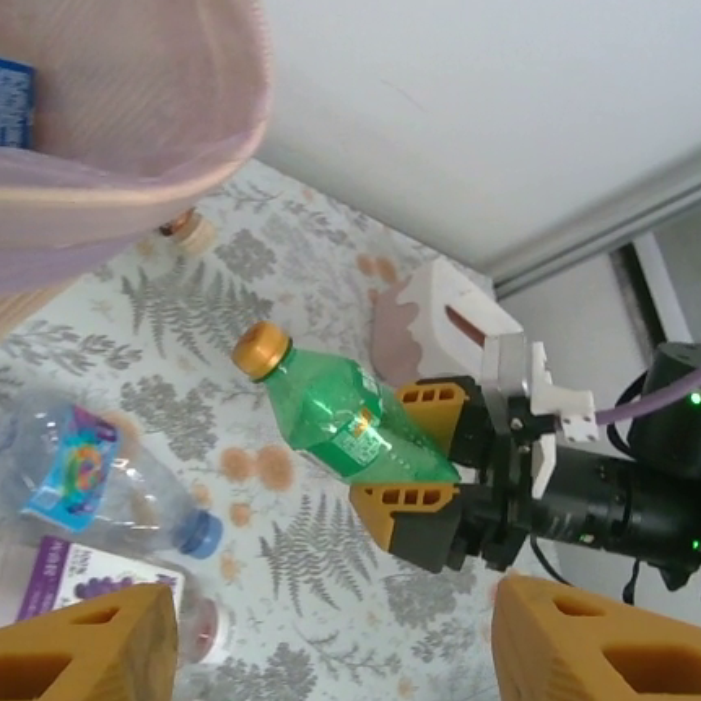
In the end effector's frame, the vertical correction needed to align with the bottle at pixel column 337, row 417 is 99 millimetres down.
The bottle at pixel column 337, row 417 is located 255 millimetres from the end effector's fingertips.
